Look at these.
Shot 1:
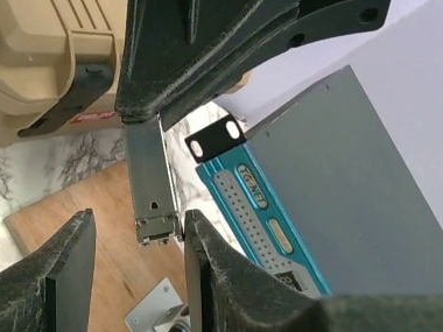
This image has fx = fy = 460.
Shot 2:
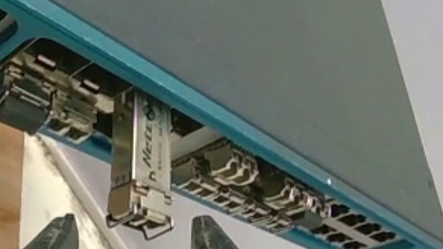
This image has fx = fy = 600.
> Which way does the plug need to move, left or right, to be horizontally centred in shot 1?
right
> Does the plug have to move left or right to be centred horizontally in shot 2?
right
